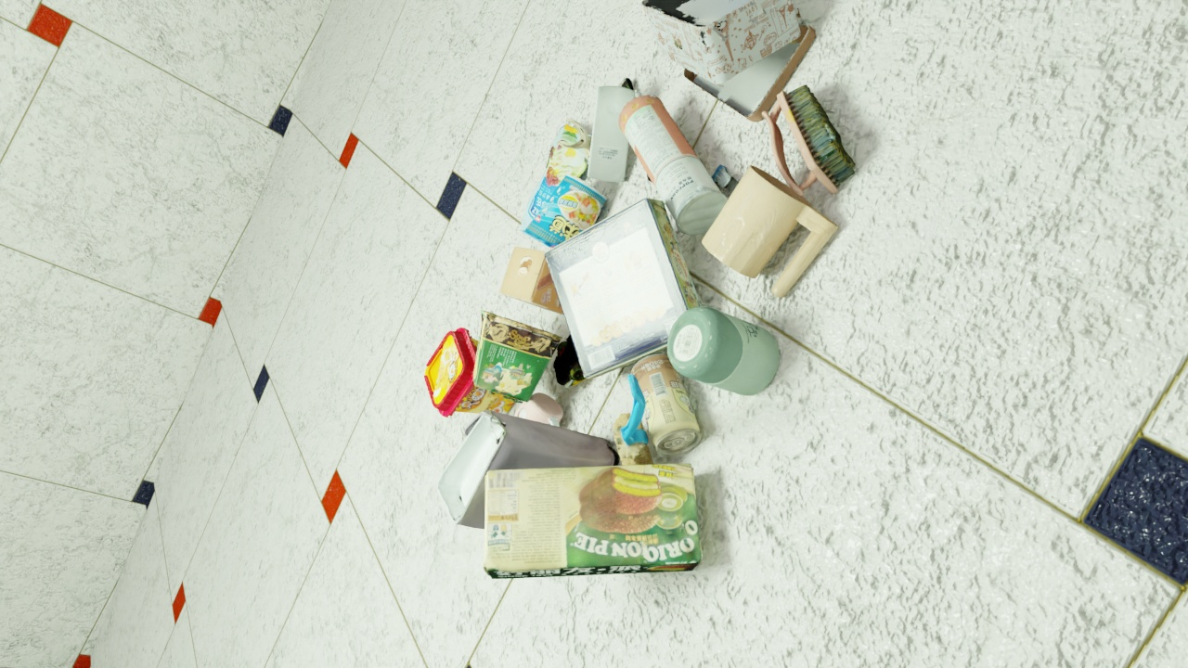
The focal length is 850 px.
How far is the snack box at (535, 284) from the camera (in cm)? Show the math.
Edge pixels: (500, 288), (562, 309)
True size ≈ 9.7 cm
Size in the image = √((562 - 500)² + (309 - 288)²) = 65 px
Distance = focal length · true size / size in the image = 850 · 9.7 / 65 = 126.8 cm
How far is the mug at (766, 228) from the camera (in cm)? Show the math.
Edge pixels: (728, 198), (814, 260)
True size ≈ 12.2 cm
Size in the image = √((814 - 728)² + (260 - 198)²) = 106 px
Distance = focal length · true size / size in the image = 850 · 12.2 / 106 = 97.8 cm
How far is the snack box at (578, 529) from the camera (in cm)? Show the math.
Edge pixels: (483, 524), (699, 516)
True size ≈ 24.5 cm
Size in the image = √((699 - 483)² + (524 - 516)²) = 216 px
Distance = focal length · true size / size in the image = 850 · 24.5 / 216 = 96.4 cm
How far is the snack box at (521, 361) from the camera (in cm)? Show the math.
Edge pixels: (481, 325), (556, 350)
True size ≈ 11.3 cm
Size in the image = √((556 - 481)² + (350 - 325)²) = 79 px
Distance = focal length · true size / size in the image = 850 · 11.3 / 79 = 121.6 cm
